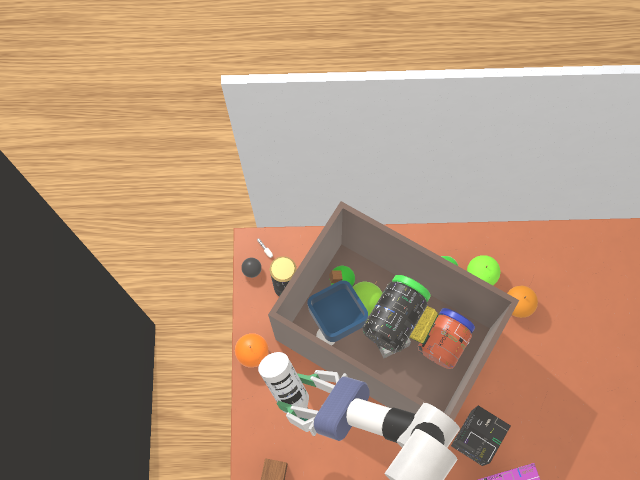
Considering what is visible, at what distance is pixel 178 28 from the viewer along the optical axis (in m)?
3.048

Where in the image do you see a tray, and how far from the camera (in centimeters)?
[337,311], 165.4 centimeters

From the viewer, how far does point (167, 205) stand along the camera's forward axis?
2820 mm

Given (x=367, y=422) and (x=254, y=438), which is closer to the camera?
(x=367, y=422)

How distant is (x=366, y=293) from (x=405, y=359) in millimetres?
162

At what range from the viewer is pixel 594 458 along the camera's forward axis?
162.5 centimetres

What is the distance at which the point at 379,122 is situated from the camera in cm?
189.4

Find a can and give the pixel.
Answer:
(281, 273)

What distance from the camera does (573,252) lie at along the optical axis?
1.764 m

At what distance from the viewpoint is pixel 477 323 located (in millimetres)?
1713

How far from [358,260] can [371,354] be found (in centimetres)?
20.4

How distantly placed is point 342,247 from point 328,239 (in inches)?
6.76

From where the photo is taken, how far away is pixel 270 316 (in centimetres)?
150.5

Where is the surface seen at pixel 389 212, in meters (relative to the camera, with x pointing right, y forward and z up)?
(0.207, 2.448, 0.082)

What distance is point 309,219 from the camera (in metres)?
2.490

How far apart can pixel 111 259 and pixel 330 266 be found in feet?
4.051

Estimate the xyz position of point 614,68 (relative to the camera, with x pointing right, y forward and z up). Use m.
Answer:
(0.613, 1.713, 0.357)

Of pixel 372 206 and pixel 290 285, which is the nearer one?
pixel 290 285

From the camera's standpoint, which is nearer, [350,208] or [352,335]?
[350,208]
